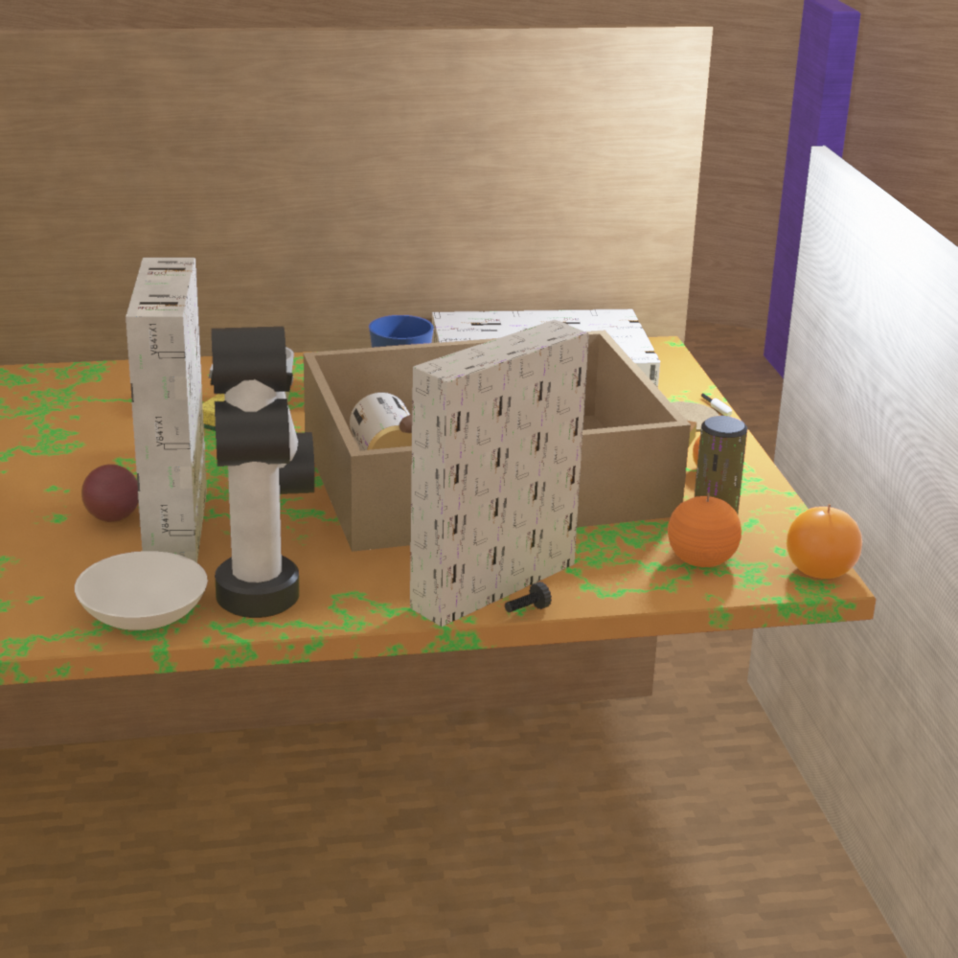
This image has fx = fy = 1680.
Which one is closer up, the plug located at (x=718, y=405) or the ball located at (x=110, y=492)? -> Between the plug located at (x=718, y=405) and the ball located at (x=110, y=492), the one that comes first in depth is the ball.
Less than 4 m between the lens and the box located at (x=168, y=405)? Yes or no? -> yes
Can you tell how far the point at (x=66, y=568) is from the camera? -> From the viewpoint of this photo, the point at (x=66, y=568) is 1.85 m away.
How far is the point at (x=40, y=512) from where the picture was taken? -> The point at (x=40, y=512) sits 1.96 m from the camera.
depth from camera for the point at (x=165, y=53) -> The point at (x=165, y=53) is at a depth of 2.19 m.
